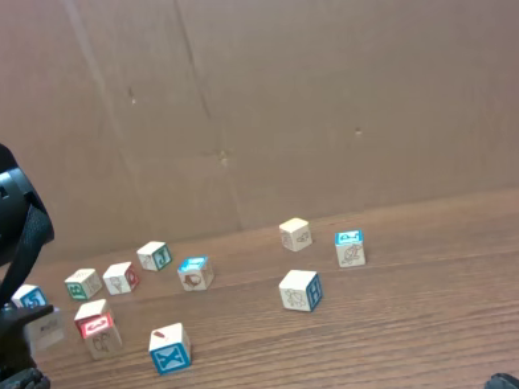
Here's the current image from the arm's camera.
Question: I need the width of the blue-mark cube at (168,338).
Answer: 3.7 cm

